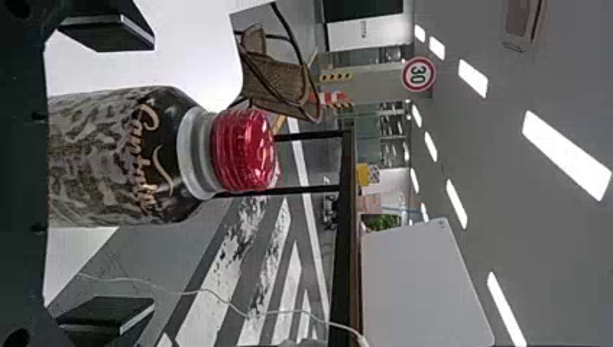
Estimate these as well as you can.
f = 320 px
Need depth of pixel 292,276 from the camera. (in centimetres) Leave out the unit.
386.4
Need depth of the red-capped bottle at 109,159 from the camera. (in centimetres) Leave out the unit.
12.1
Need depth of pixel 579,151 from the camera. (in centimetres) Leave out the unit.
247.0
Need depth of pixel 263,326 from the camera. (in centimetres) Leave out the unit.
272.0
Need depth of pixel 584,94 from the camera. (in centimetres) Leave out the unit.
241.6
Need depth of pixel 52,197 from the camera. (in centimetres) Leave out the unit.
12.9
